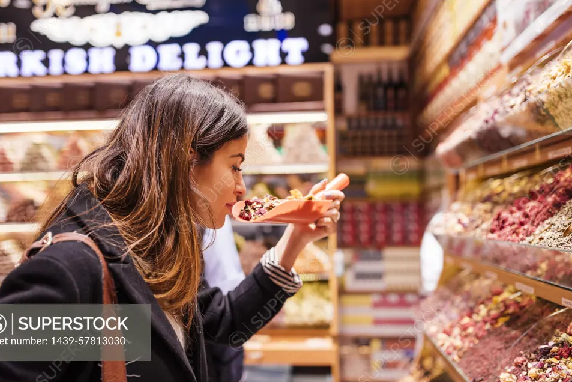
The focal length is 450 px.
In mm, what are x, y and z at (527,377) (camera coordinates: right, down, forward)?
(647, 500, 1212)

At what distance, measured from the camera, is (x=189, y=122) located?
116 centimetres

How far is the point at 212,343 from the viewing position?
1650 mm

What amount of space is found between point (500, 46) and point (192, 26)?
8.60 ft

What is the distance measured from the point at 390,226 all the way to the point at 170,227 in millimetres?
3467

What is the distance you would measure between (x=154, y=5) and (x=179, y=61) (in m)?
0.55

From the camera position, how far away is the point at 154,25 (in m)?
3.87

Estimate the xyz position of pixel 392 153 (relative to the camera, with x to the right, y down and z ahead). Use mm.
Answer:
(1027, -361, 4354)

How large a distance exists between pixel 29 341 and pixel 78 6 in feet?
12.5

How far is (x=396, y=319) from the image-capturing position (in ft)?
14.1

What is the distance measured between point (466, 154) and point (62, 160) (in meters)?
3.13

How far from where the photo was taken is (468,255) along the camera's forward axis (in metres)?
1.77

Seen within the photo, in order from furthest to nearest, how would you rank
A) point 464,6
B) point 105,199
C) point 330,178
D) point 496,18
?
point 330,178 > point 464,6 > point 496,18 > point 105,199

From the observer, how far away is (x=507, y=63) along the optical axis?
192cm

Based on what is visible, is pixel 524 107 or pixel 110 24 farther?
pixel 110 24

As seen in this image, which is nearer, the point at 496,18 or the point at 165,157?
the point at 165,157

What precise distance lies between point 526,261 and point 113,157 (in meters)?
1.14

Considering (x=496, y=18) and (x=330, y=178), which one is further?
(x=330, y=178)

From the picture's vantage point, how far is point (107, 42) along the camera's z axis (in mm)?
3887

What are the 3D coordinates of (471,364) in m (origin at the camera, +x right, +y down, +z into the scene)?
(0.63, 0.59, 1.53)

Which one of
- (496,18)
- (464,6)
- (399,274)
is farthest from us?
(399,274)

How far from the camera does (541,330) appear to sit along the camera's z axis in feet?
4.45

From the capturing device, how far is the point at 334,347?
346cm
